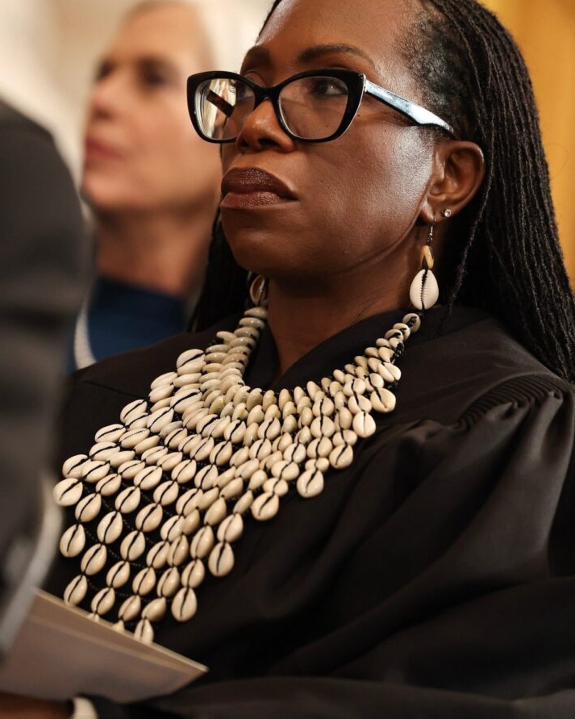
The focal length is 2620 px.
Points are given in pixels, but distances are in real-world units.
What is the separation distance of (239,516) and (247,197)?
469 millimetres

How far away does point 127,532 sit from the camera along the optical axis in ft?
10.5

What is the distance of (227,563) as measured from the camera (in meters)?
2.93

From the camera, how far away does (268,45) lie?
11.2ft

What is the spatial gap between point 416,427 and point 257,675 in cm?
36

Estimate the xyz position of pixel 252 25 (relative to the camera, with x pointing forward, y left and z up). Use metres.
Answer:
(6.54, 0.09, 0.83)

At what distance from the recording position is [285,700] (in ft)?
8.42

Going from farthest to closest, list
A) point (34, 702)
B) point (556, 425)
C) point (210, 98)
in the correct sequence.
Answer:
point (210, 98) → point (556, 425) → point (34, 702)

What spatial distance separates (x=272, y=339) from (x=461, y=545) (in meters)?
0.94

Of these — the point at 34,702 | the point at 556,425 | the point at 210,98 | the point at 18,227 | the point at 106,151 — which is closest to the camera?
the point at 18,227

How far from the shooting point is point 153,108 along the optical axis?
19.9ft

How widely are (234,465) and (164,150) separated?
3.00 meters

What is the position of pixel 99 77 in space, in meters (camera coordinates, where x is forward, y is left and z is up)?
(6.27, 0.45, 0.68)

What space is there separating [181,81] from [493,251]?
2.80 meters

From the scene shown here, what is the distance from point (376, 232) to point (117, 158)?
2.77 m

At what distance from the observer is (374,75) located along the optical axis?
10.8 feet

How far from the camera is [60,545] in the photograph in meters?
3.19

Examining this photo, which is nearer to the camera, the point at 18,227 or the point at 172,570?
the point at 18,227

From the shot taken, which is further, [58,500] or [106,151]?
[106,151]

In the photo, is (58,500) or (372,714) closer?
(372,714)

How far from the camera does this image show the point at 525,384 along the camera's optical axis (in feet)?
10.1

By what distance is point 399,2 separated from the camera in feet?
11.2

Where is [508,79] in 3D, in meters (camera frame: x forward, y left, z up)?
(3.52, -0.30, 0.38)
